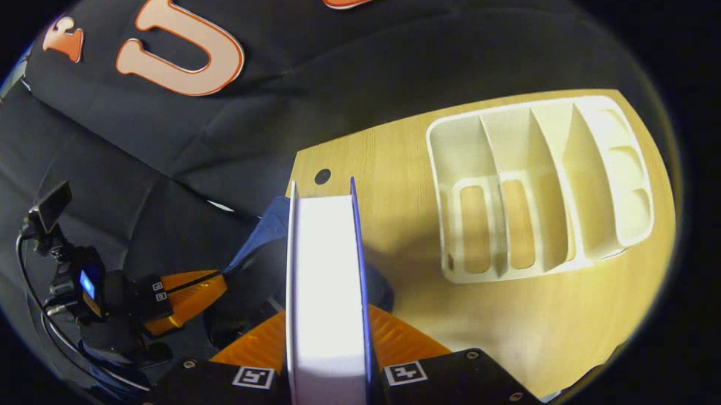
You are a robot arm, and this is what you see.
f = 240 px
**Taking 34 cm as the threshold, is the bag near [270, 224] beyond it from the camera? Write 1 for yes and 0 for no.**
1

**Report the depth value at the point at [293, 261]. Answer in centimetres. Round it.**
Approximately 13 cm.

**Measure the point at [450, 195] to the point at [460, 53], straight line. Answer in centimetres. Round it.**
Straight line: 30 cm.

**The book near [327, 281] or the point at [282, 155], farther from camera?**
The point at [282, 155] is the more distant one.

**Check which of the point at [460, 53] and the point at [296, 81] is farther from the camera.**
Farther: the point at [296, 81]

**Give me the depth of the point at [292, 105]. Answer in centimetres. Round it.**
That's 50 cm.

